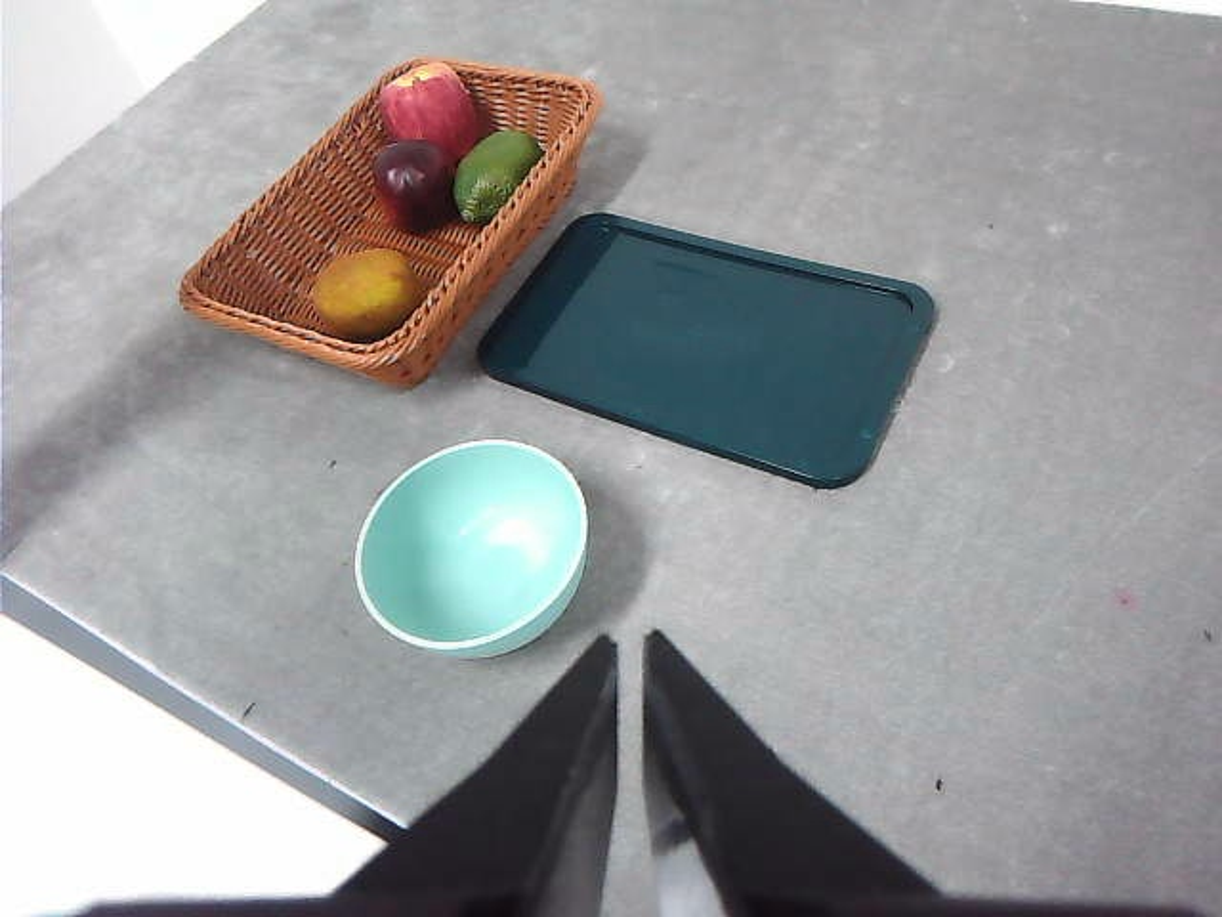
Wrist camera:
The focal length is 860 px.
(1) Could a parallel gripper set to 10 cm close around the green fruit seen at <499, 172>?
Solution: yep
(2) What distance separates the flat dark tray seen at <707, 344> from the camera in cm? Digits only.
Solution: 55.6
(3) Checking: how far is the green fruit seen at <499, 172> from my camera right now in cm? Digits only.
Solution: 60.0
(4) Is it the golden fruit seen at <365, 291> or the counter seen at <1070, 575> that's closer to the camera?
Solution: counter
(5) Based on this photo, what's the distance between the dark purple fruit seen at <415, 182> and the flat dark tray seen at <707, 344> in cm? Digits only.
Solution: 23.9
